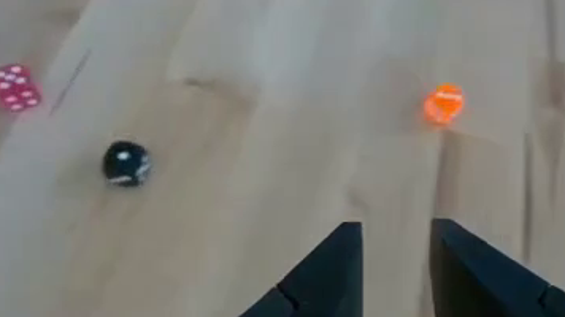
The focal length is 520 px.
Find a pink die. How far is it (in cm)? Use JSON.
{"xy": [16, 91], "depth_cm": 20.5}
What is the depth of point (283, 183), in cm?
22.1
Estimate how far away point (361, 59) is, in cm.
25.9
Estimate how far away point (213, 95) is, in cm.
23.3
